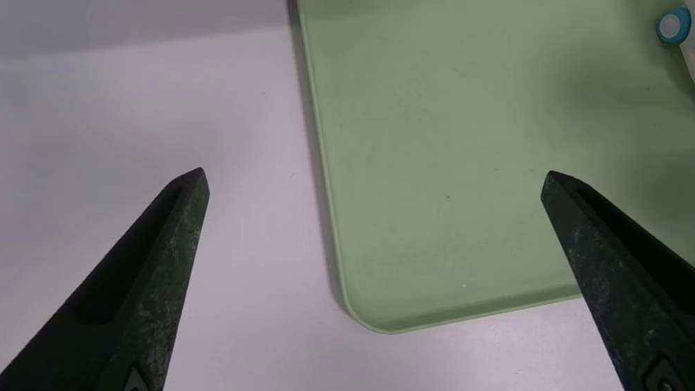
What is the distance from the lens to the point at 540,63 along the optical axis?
0.347 meters

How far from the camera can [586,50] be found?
0.352 metres

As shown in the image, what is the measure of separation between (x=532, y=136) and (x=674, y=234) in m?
0.138

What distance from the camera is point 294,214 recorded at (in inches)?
12.60

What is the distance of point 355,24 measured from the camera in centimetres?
33.2

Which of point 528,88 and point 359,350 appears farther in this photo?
point 528,88

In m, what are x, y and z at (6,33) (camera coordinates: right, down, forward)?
(-0.235, -0.111, 0.305)

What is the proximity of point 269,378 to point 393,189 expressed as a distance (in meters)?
0.159

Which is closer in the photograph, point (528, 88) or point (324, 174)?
point (324, 174)

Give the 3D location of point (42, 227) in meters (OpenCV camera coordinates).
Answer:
(-0.206, 0.022, 0.299)

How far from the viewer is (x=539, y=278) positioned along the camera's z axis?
335 millimetres

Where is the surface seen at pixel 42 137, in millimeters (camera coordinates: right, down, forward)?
(-209, -40, 303)

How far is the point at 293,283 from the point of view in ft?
1.039

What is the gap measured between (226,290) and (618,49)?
352 millimetres

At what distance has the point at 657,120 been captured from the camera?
1.165 feet

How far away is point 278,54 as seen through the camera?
0.326 metres

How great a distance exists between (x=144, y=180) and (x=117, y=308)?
0.252 m

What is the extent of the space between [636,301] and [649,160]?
327 millimetres

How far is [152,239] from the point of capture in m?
0.098

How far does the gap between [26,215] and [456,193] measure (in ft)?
0.982
